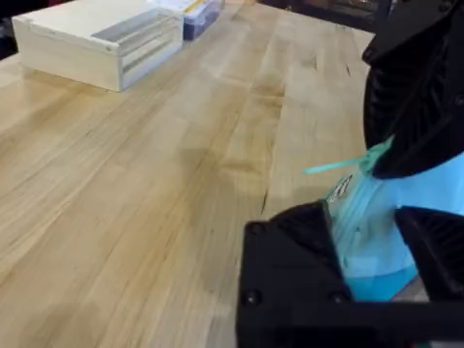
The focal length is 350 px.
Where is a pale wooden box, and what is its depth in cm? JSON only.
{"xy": [95, 43], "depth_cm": 36.4}
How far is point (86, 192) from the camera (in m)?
0.27
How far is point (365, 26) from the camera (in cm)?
112.1
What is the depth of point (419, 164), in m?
0.17
